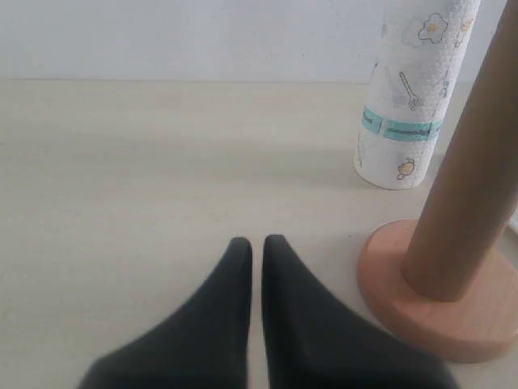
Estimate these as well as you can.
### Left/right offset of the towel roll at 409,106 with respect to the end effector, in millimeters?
Right: 145 mm.

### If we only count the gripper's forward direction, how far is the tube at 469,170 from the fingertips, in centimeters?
13.2 cm.

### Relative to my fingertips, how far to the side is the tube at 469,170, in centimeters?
Right: 12.9 cm.

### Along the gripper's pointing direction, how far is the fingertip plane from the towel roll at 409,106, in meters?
0.286 m.

